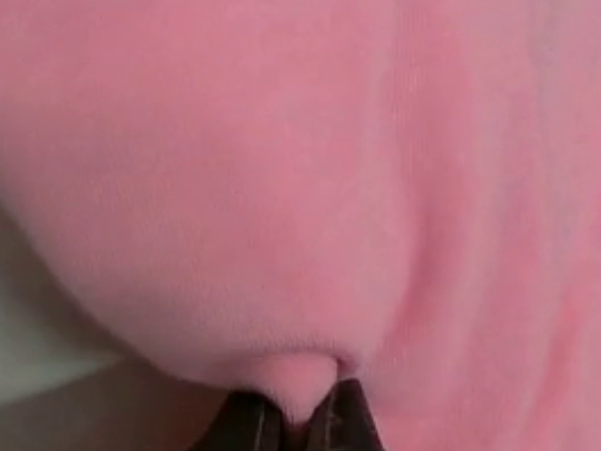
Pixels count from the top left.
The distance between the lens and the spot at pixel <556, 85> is 22cm.
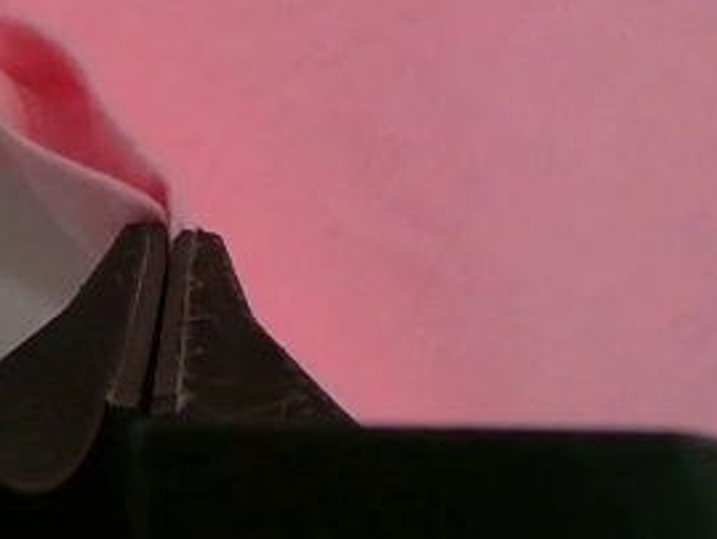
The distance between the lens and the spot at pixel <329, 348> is 25cm.
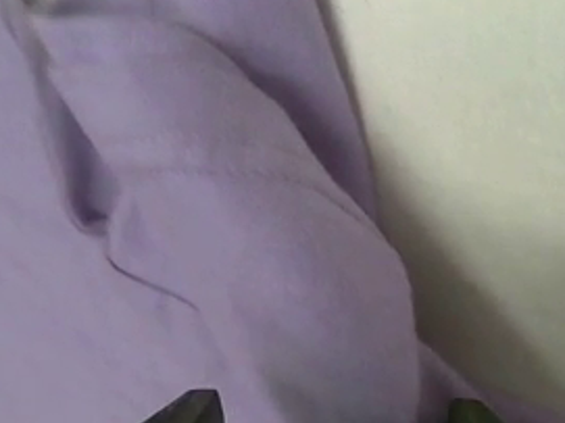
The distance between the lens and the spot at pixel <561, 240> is 14cm.
